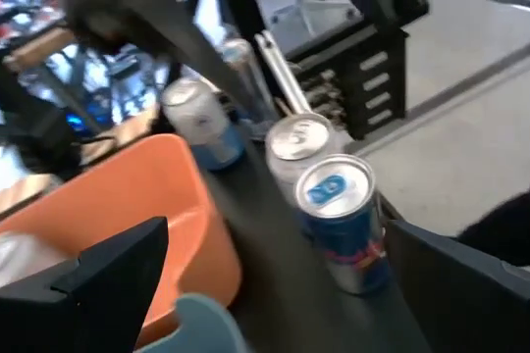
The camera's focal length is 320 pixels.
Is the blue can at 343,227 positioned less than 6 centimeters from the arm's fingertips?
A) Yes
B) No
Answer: B
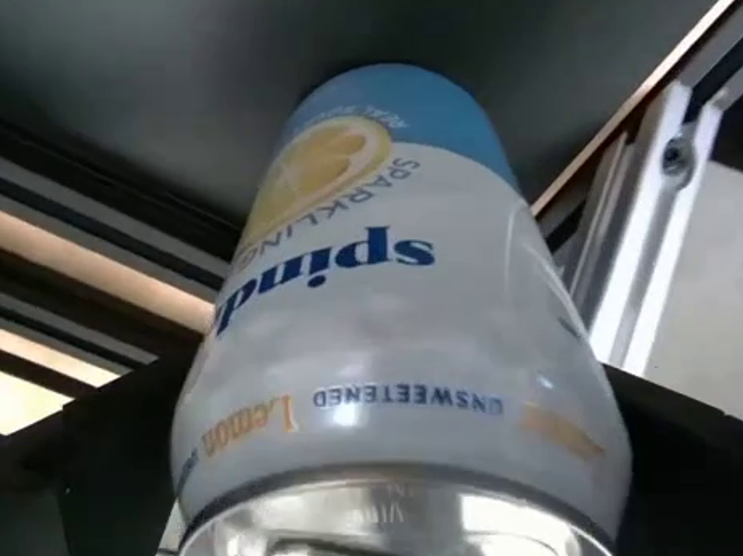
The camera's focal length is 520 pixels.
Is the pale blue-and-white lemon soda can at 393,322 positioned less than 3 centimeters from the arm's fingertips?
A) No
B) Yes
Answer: A
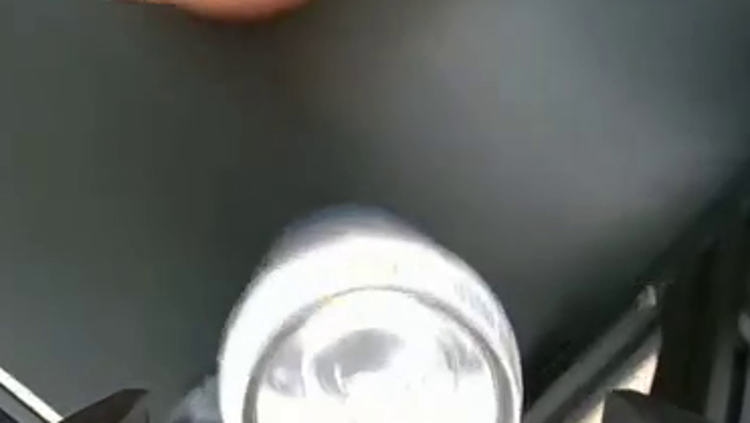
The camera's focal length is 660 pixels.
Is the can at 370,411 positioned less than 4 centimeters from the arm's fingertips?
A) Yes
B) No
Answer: A
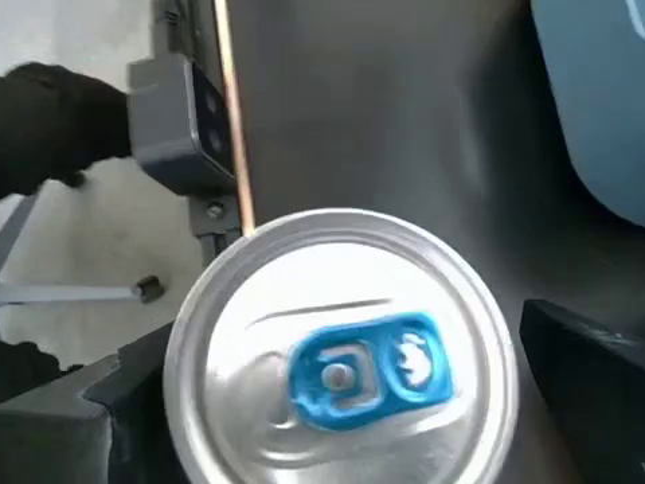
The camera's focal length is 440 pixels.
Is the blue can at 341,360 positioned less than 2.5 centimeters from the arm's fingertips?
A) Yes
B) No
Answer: B
